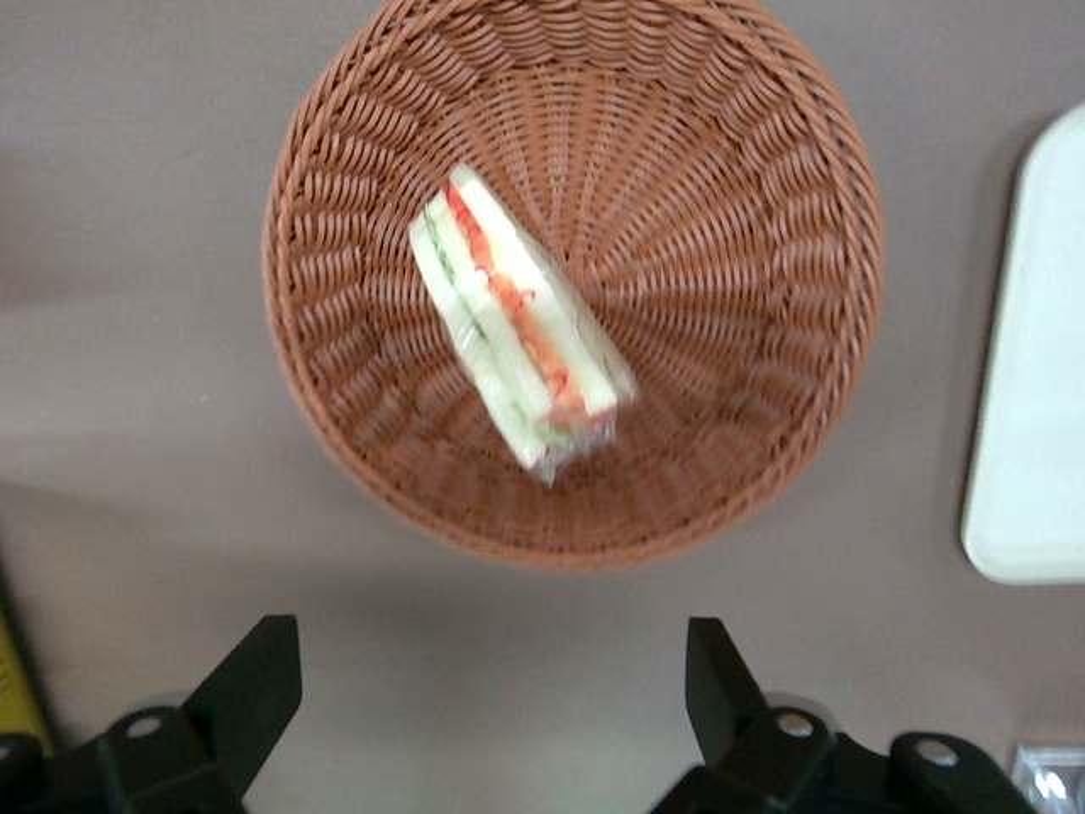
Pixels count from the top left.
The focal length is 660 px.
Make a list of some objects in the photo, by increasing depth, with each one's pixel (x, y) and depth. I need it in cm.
1. wrapped sandwich: [546, 373]; 26.0 cm
2. brown wicker basket: [704, 185]; 32.7 cm
3. white plastic tray: [1024, 516]; 39.3 cm

